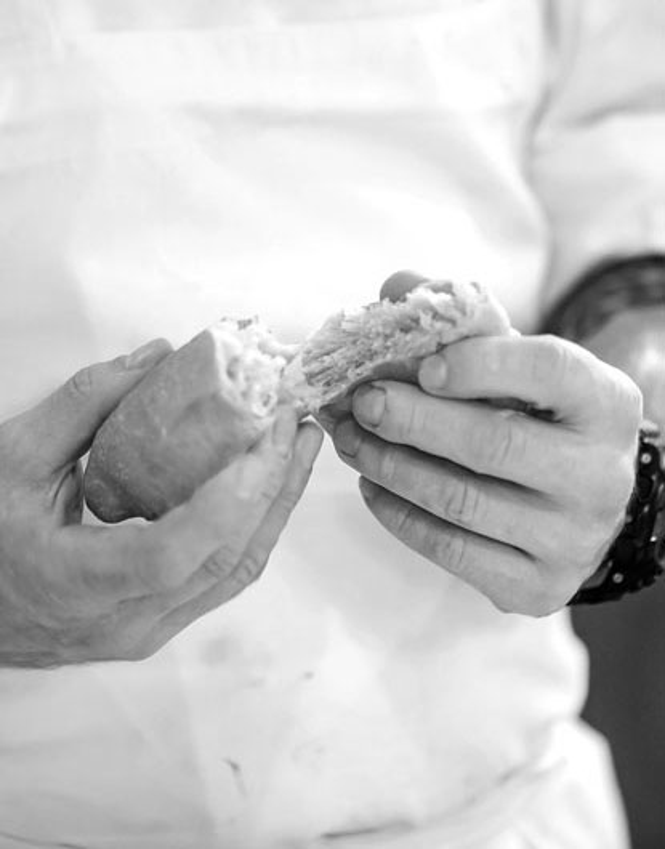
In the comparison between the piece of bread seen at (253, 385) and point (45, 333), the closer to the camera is the piece of bread seen at (253, 385).
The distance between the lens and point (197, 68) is five hundred eighty-eight millimetres.
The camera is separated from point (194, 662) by six hundred seventeen millimetres.
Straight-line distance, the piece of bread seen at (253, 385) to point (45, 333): one hundred seven millimetres.
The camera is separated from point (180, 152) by five hundred ninety millimetres.
